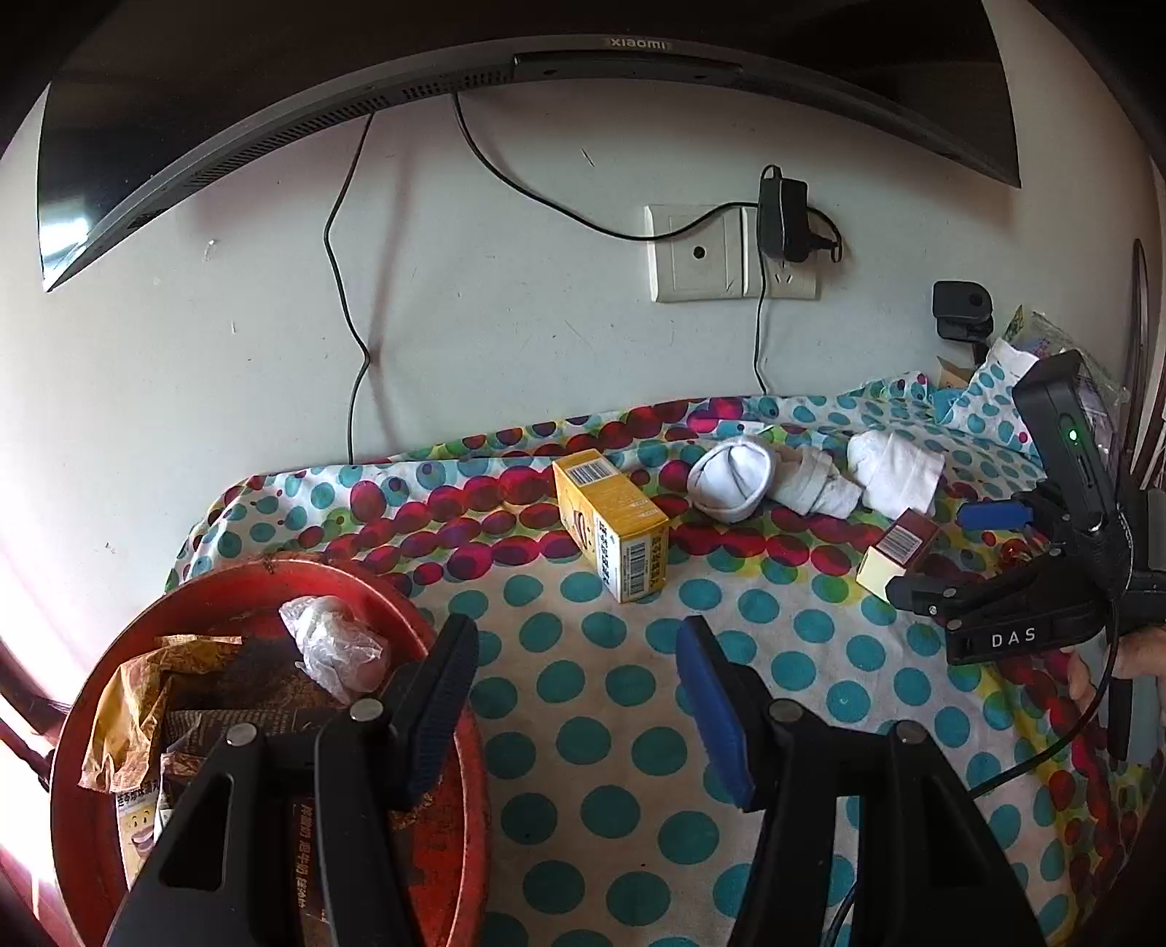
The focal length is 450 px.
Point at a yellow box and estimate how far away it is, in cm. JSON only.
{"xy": [610, 533], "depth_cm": 22.6}
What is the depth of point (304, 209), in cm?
24.9
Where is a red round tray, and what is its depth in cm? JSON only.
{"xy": [452, 837], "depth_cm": 14.4}
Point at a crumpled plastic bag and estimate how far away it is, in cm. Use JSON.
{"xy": [336, 644], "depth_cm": 18.2}
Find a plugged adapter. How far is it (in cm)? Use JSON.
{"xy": [784, 215], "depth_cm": 26.8}
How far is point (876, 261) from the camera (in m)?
0.343
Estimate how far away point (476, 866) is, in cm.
10.7
